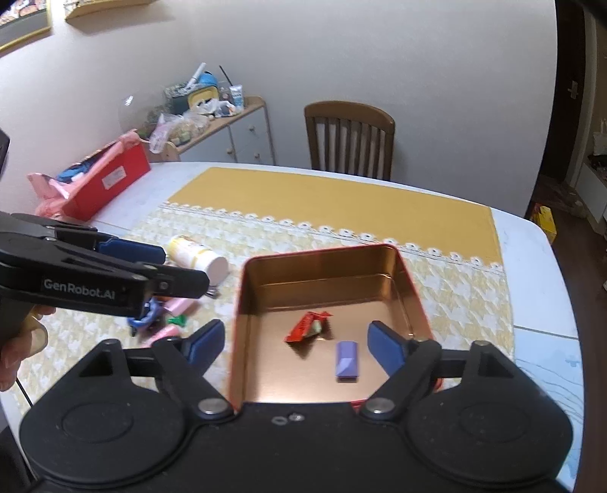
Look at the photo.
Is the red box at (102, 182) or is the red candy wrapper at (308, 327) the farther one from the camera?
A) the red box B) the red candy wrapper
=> A
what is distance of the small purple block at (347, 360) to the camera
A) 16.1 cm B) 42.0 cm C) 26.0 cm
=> C
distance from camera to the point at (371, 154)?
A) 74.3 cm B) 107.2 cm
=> B
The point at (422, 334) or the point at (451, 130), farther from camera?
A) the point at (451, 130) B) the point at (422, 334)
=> A
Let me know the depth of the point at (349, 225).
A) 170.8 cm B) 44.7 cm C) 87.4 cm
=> B
